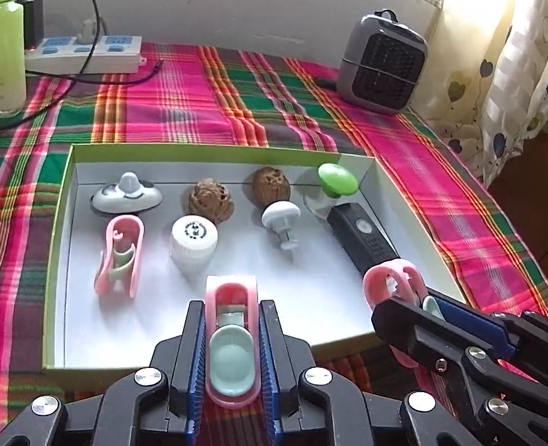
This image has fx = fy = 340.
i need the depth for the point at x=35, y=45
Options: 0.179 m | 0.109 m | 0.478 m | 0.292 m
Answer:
0.292 m
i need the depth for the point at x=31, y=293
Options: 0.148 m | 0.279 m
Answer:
0.148 m
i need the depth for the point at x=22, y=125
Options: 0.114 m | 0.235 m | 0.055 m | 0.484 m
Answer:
0.235 m
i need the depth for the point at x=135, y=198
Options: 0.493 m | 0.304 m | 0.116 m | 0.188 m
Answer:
0.188 m
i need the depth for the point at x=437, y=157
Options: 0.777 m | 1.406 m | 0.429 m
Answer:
0.429 m
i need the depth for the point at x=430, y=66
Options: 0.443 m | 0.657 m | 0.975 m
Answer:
0.657 m
